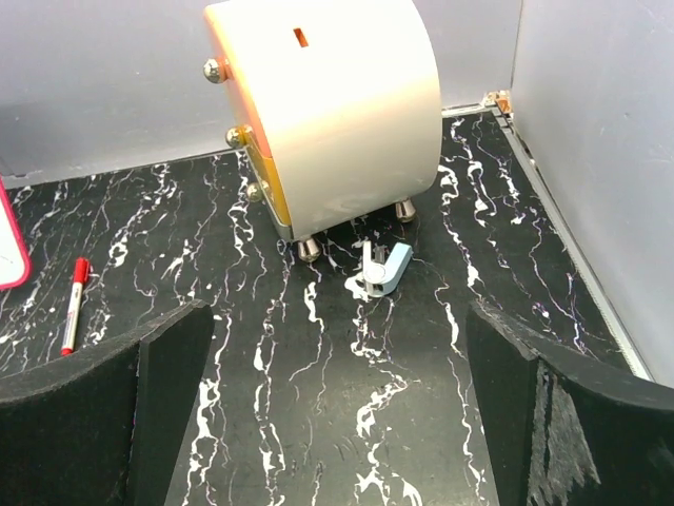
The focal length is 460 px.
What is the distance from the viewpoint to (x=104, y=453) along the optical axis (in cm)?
8.7

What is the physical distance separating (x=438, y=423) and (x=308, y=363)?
0.448ft

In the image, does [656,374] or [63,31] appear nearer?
[656,374]

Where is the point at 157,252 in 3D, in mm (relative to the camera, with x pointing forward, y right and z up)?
(584, -225, 1)

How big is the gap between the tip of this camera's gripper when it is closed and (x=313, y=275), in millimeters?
373

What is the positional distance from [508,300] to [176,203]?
17.77 inches

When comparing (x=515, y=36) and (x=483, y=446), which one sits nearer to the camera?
(x=483, y=446)

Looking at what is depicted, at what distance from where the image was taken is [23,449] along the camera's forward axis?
0.218 feet

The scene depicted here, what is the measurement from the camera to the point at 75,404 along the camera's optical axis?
0.08 meters

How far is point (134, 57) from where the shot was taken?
62.3cm

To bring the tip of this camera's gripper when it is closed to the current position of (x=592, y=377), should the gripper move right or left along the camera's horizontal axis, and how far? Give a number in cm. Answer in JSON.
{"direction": "right", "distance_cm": 4.7}

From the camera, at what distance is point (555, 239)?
0.50 meters

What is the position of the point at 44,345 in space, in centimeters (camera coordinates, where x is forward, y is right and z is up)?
(51.4, -32.2, -10.2)

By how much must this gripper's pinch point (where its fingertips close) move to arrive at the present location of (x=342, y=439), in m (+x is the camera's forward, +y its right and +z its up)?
(0.248, 0.006, -0.144)

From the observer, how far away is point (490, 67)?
26.35 inches

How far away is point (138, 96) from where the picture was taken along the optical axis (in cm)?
66.3

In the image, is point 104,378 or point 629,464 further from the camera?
point 104,378

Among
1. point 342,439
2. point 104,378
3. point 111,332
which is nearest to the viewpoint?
point 104,378

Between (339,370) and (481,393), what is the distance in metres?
0.32

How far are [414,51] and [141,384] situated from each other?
37.0 centimetres

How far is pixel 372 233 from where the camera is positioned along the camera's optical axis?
1.809 feet

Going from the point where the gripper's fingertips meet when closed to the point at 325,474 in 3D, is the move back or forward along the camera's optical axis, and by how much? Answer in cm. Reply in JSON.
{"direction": "forward", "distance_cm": 23.1}

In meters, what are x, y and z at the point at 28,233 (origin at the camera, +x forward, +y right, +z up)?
(0.645, -0.424, 0.027)

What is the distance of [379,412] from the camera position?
16.04 inches

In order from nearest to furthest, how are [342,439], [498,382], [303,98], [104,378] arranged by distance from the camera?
[104,378]
[498,382]
[303,98]
[342,439]

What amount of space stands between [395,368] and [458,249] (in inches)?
6.44

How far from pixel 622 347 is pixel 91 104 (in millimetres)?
733
